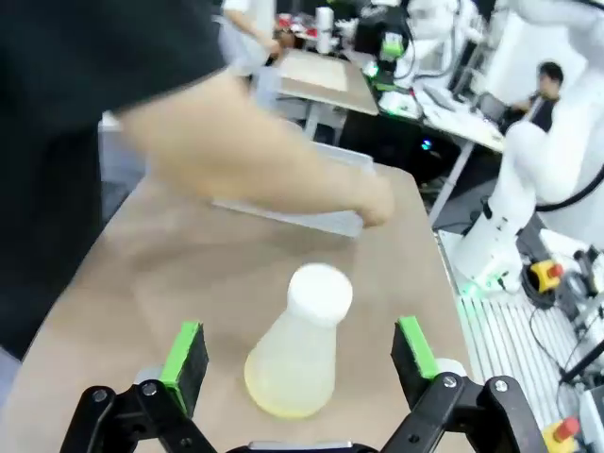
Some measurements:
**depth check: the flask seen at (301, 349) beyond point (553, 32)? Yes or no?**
No

